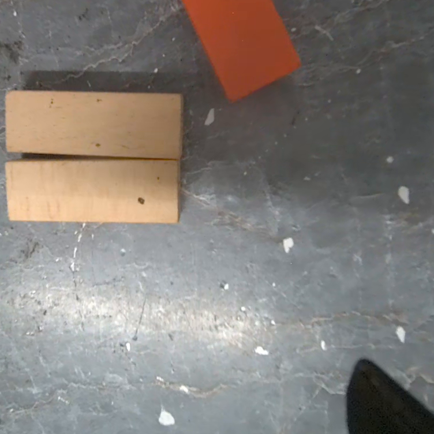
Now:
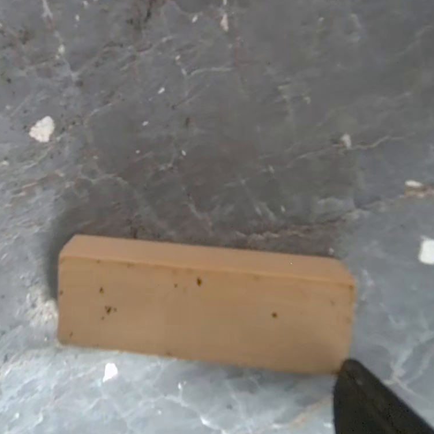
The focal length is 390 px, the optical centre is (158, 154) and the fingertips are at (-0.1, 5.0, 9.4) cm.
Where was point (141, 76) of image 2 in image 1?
[24, 281]
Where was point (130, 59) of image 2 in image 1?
[19, 271]
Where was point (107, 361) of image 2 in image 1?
out of view
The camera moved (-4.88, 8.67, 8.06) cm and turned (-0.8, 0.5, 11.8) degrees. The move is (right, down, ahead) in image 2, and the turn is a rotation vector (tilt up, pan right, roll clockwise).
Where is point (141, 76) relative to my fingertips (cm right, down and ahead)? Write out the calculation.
Match in image 1: (24, 281)
Lens distortion: small, but non-square pixels can throw off triangulation
Estimated depth ≈ 10.7 cm
Right of the camera = (x − centre x) × depth / focal length = (141 − 158) × 10.7 / 390 = -0.5 cm
Down from the camera = (y − centre y) × depth / focal length = (76 − 154) × 10.7 / 390 = -2.1 cm
Offset = (right, down, depth) − fingertips = (-0.5, -2.1, 10.7) − (-0.1, 5.0, 9.4) = (-0.4, -7.1, 1.3) cm
Between the fingers? no
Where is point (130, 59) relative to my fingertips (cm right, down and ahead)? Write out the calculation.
Match in image 1: (19, 271)
Lens distortion: small, but non-square pixels can throw off triangulation
Estimated depth ≈ 10.6 cm
Right of the camera ≈ -0.8 cm
Down from the camera ≈ -2.4 cm
Offset = (right, down, depth) − fingertips = (-0.8, -2.4, 10.6) − (-0.1, 5.0, 9.4) = (-0.7, -7.4, 1.2) cm
Between the fingers? no
